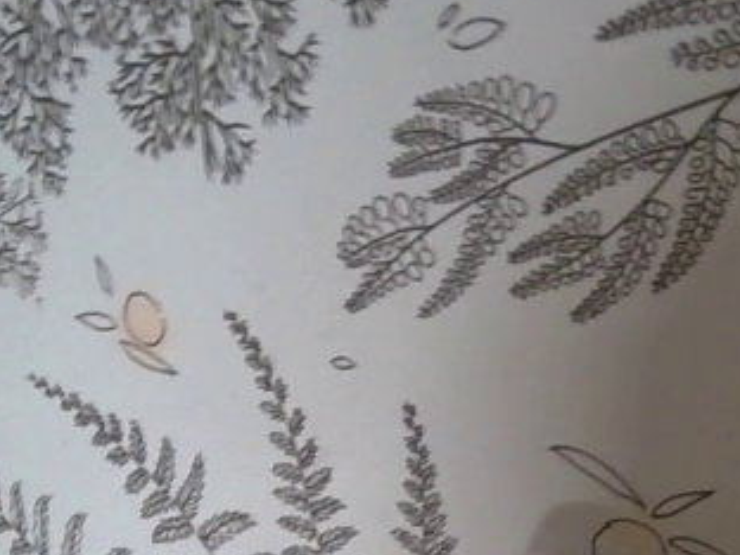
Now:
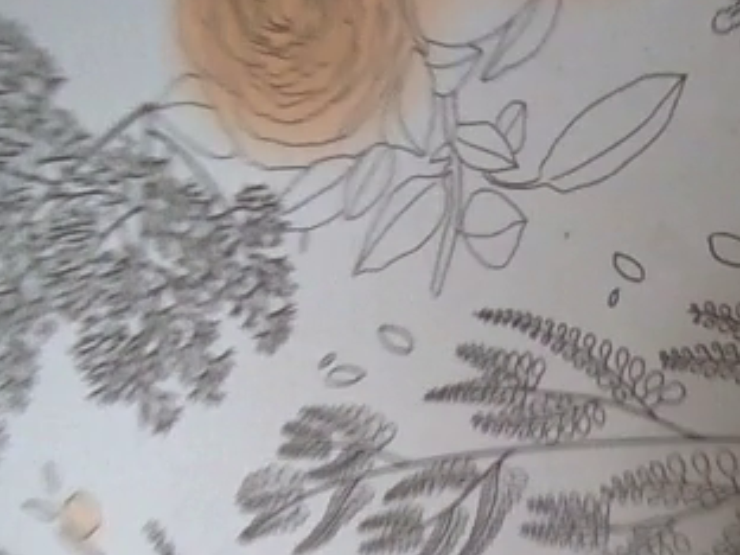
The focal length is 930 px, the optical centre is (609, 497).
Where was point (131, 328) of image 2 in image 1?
[180, 39]
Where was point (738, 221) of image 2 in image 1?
out of view
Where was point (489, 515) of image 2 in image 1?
[704, 204]
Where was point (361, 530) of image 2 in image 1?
[513, 263]
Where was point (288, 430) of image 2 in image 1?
[400, 137]
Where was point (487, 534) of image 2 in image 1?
[701, 233]
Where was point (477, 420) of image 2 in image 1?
[680, 55]
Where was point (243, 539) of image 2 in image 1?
[351, 309]
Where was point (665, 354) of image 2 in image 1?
out of view
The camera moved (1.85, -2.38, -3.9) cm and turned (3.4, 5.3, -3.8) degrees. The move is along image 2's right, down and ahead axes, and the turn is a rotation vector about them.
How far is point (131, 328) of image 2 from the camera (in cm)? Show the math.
Same point in image 1: (180, 39)
Lens distortion: small
Corrected for the turn = (180, 39) rotated by (-3.4, -5.3, 3.8) degrees = (116, 56)
Shift in y = 56 - 328 = -272 px
Pixels from centre = 56 - 497 = -441 px
Depth = (focal length * move down - pixels from centre * move ahead) / shift = (930 * (-2.38) - (-441) * (-3.9)) / (-272) = (-2213.4 - 1719.9) / (-272) = -3933.3 / (-272) = 14.5 cm
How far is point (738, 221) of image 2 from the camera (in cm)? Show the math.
Same point in image 1: out of view, so can't triangulate
Estimated depth ~ 10.6 cm
